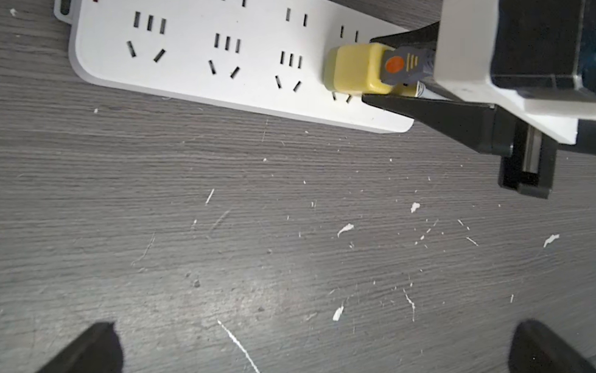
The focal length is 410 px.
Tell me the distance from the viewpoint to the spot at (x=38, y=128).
8.1 inches

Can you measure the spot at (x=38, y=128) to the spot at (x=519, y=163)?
9.4 inches

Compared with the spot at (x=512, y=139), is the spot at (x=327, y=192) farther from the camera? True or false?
true

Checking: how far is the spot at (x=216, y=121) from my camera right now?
9.9 inches

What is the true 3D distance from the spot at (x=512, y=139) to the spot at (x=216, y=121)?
6.5 inches

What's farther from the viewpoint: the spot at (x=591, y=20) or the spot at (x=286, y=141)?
the spot at (x=286, y=141)

